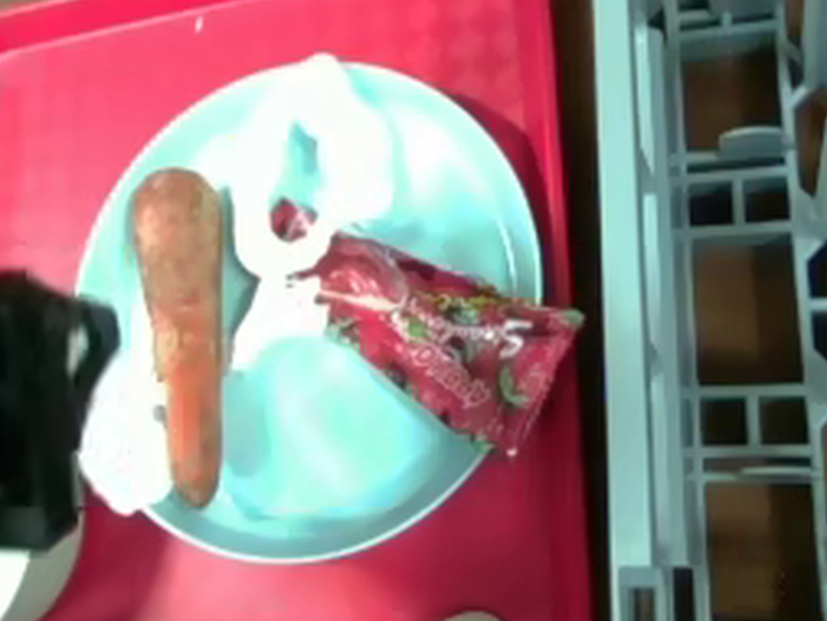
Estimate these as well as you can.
Operator: I'm curious how wide the red wrapper near (469, 344) is.
Robot: approx. 1.6 inches
Operator: Along its longest axis, how long is the red wrapper near (469, 344)?
Robot: approx. 3.0 inches
Operator: How much distance separates the camera from the red wrapper near (469, 344)?
Robot: approx. 13.4 inches
Operator: Quick one: depth of the light-blue plate near (344, 465)?
Robot: approx. 14.8 inches
